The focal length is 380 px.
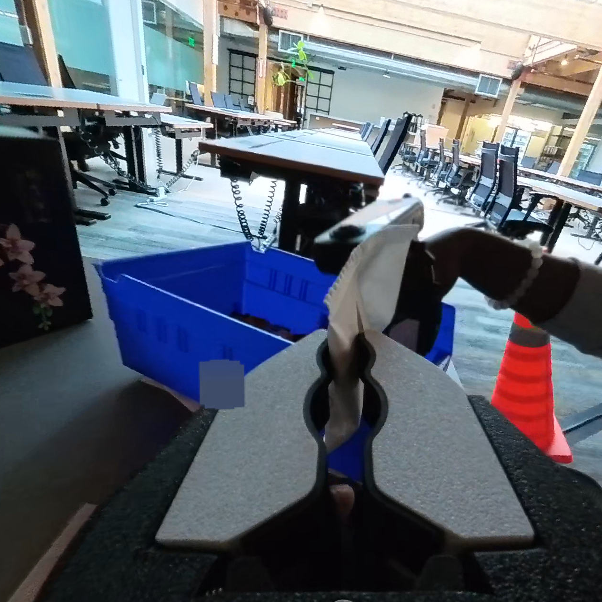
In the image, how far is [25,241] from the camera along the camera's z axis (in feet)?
1.373

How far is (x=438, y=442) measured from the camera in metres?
0.075

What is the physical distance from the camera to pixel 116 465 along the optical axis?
295mm

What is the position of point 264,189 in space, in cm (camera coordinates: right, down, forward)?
(-37.6, -126.6, 493.9)

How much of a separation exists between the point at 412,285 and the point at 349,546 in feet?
0.657

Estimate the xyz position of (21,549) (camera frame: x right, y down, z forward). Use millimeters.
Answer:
(-166, 151, 231)

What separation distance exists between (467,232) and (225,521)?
353 millimetres

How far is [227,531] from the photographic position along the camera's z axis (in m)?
0.062

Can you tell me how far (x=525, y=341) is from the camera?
1.112 metres

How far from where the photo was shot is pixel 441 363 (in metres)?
0.401

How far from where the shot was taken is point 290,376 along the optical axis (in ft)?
0.332

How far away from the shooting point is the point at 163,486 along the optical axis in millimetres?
72

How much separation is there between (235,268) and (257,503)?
454 millimetres

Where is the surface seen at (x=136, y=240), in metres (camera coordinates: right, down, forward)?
(-1.107, -0.382, 2.929)

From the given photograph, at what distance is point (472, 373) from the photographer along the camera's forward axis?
5.756ft
